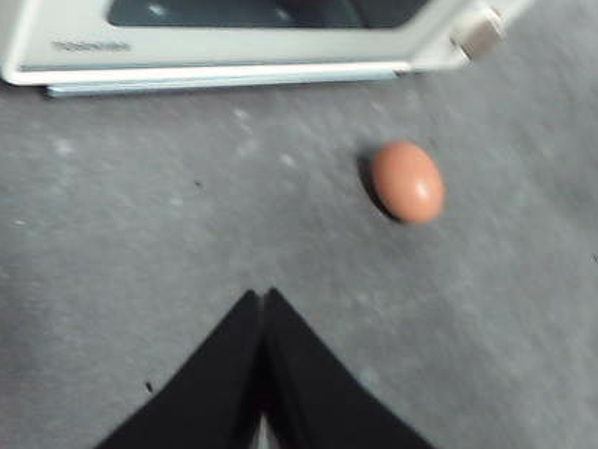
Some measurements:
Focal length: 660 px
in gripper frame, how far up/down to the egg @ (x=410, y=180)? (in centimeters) down by 10.3 cm
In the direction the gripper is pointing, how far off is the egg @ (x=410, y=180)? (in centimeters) 30.1 cm
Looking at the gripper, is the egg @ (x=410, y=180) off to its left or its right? right
